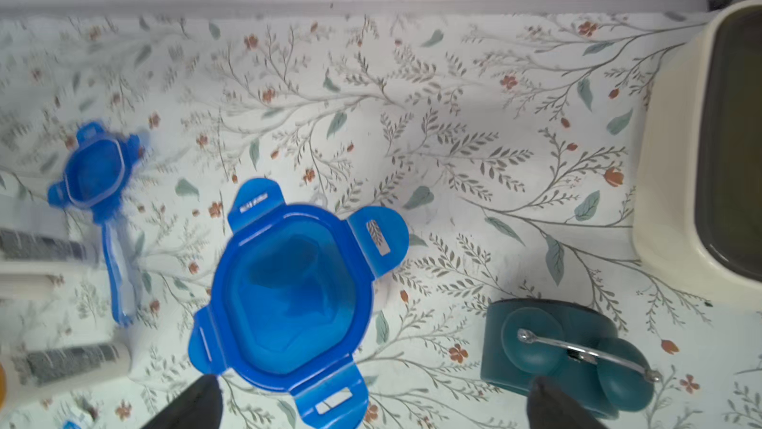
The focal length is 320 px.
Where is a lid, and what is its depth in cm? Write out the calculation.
Location: (281, 325)
Edge pixels: (213, 283), (368, 323)
Apparent span = √((368 − 213)² + (323 − 283)²) = 160 px
Actual span ≈ 8.4 cm
Depth = focal length × actual span / apparent span = 320 × 8.4 / 160 = 16.8 cm
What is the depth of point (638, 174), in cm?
27.5
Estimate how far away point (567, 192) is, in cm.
29.2
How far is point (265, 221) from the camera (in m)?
0.17
